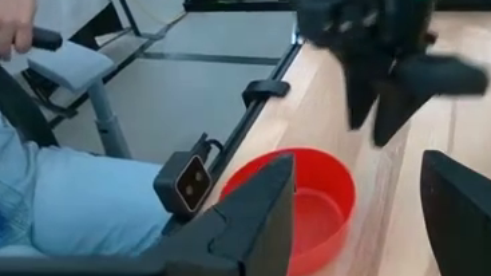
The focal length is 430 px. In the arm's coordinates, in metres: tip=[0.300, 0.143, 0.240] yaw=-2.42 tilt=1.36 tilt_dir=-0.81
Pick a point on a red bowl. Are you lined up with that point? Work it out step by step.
Red bowl: at (324, 201)
Where the gripper would land if lowered vertically: below the image
Gap right in the image ≈ -0.044 m
Gap up in the image ≈ 0.205 m
Image right, in the arm's axes = (cos(yaw), sin(yaw)) = (cos(-2.42), sin(-2.42)) = (-0.751, -0.661)
Image up, in the arm's axes = (-sin(yaw), cos(yaw)) = (0.661, -0.751)
Move = gap right × image right + gap up × image up = -0.044 × (-0.751, -0.661) + 0.205 × (0.661, -0.751) = (0.169, -0.125) m
Goal = tip + move = (0.300, 0.143) + (0.169, -0.125) = (0.469, 0.018) m
Length of the move = √(0.169² + (-0.125)²) = 0.210 m
Lined up (within 0.02 m)? 0.210 ≥ 0.02, so no
